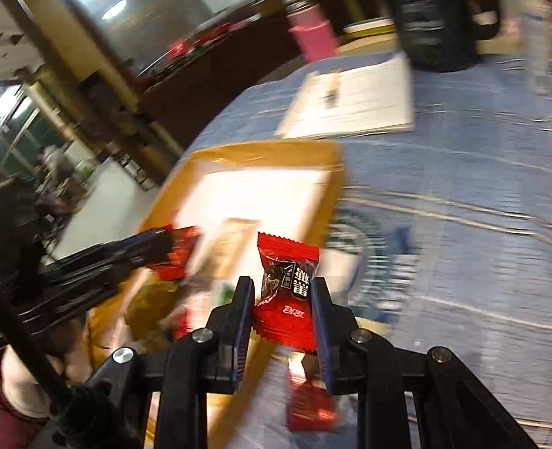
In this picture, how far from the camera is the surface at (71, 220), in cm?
around 335.0 cm
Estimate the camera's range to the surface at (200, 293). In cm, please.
around 22.5 cm
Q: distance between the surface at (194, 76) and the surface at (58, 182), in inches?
around 154.4 in
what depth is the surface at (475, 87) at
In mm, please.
around 252 mm
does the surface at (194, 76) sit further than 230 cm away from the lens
nope
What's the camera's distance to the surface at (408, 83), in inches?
around 11.5 in
